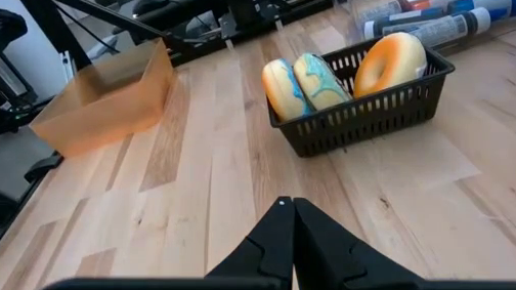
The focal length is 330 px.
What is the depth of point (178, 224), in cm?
31.0
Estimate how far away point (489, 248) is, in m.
0.199
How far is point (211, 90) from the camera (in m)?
0.538
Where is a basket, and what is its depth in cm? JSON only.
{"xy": [380, 113], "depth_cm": 28.7}
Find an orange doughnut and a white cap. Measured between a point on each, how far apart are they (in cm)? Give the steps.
Orange doughnut: at (394, 64), depth: about 29.0 cm
White cap: at (480, 13), depth: about 36.8 cm
Difference across the image: about 15.1 cm
Depth difference = 36.8 - 29.0 = 7.8 cm
Straight-line distance = sqrt(difference across the image^2 + depth difference^2) = sqrt(15.1^2 + 7.8^2) = 17.0 cm
